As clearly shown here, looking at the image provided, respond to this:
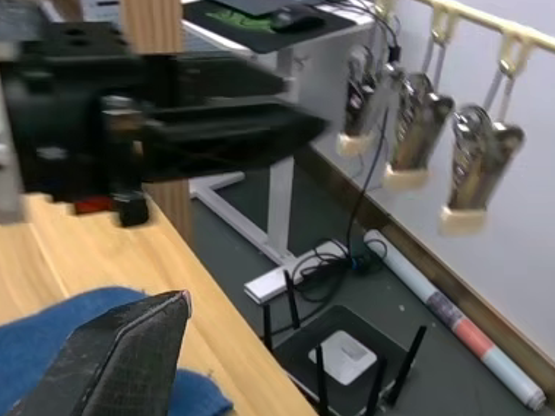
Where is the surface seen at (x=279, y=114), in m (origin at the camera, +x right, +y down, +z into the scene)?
(0.001, -0.035, 0.222)

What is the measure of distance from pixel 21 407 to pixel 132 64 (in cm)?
15.4

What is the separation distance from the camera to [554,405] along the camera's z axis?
3.609ft

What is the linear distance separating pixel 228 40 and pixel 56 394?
970 millimetres

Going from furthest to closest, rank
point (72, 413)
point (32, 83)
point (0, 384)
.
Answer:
point (0, 384) → point (32, 83) → point (72, 413)

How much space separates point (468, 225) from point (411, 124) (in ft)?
0.17

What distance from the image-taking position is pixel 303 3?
45.08 inches

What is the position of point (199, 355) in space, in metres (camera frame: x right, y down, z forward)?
(-0.052, 0.099, 0.385)

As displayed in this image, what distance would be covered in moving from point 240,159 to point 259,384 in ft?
0.65

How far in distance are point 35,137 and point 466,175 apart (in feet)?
0.52

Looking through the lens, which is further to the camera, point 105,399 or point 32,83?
point 32,83

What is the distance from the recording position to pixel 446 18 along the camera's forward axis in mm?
235

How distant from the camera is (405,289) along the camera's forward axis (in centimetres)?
137.0

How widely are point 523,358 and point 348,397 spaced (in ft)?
1.35

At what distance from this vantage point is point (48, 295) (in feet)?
1.39

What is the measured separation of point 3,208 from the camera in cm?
19.5

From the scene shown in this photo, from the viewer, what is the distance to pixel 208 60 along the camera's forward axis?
0.24 meters

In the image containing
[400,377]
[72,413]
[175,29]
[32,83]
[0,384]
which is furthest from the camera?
[400,377]

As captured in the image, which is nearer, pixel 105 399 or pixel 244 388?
pixel 105 399

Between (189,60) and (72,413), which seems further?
(189,60)

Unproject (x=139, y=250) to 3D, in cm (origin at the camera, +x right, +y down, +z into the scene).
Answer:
(-10.8, 3.4, 46.4)

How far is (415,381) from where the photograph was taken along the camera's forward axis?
1144 mm

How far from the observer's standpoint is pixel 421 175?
26.8 cm
